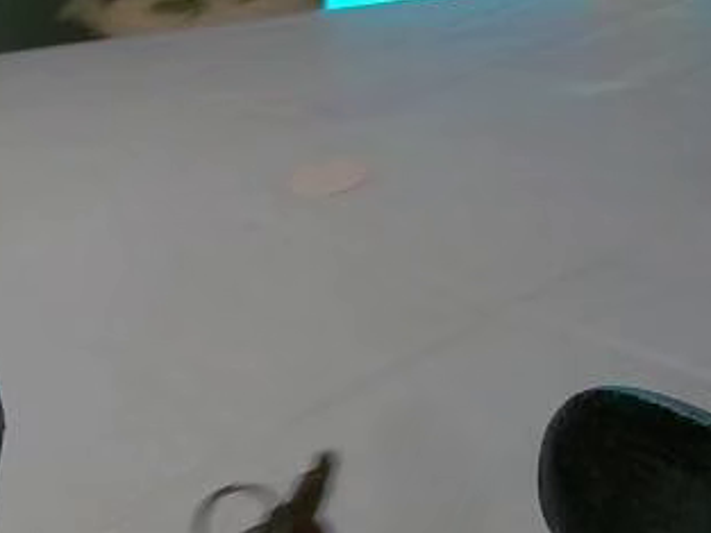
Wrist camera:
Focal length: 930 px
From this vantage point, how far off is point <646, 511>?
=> 3.5 inches
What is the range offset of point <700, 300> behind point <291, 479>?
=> 2.4 inches
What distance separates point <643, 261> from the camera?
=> 15.2 inches
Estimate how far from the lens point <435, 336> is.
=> 14.1 inches
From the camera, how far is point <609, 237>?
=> 16.0 inches
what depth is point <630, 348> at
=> 13.2 inches
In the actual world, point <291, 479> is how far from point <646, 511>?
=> 8.5 inches
